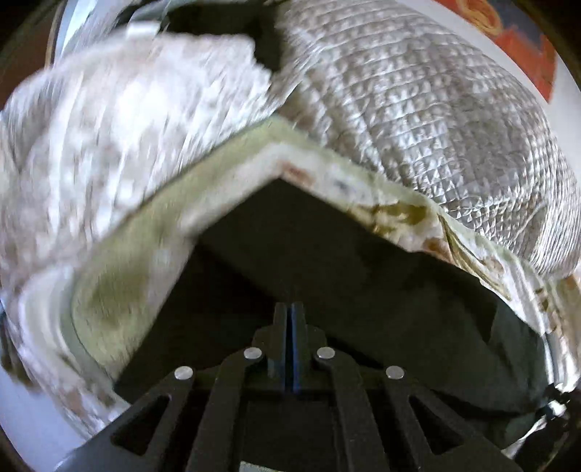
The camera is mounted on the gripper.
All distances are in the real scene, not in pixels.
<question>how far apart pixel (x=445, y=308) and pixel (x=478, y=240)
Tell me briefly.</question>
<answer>Straight-line distance, pixel (x=445, y=308) to pixel (x=478, y=240): 39.2 centimeters.</answer>
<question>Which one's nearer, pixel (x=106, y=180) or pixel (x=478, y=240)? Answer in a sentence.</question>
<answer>In the depth comparison of pixel (x=106, y=180) and pixel (x=478, y=240), the closer one is pixel (x=106, y=180).</answer>
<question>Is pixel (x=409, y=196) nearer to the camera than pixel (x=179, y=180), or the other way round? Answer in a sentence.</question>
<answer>In the depth comparison of pixel (x=179, y=180) and pixel (x=409, y=196), the closer one is pixel (x=179, y=180).</answer>
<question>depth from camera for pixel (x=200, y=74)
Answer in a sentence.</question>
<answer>The distance from the camera to pixel (x=200, y=74) is 18.0 centimeters.</answer>
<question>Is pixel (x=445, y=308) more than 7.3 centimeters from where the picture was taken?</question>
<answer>Yes.</answer>
